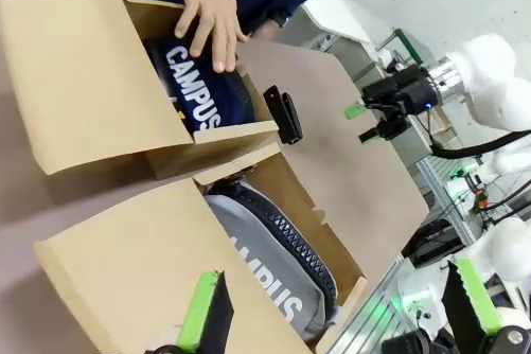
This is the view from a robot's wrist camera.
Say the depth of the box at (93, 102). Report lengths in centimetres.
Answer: 32.5 cm
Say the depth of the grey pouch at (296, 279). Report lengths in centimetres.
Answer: 39.6 cm
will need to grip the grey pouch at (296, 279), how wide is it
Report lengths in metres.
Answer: 0.065 m
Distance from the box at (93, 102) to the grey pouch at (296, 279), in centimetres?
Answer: 27.5 cm
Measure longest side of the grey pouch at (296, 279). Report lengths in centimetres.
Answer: 19.1 cm
